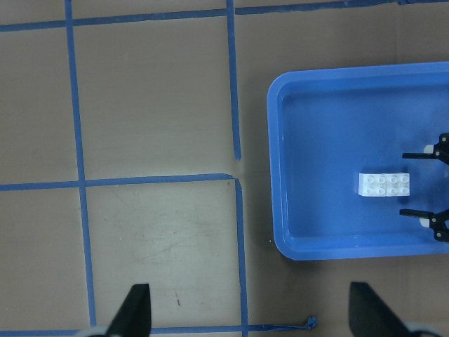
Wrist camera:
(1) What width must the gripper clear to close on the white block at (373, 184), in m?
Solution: 0.032
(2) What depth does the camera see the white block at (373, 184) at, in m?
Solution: 0.467
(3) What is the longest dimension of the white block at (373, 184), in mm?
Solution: 70
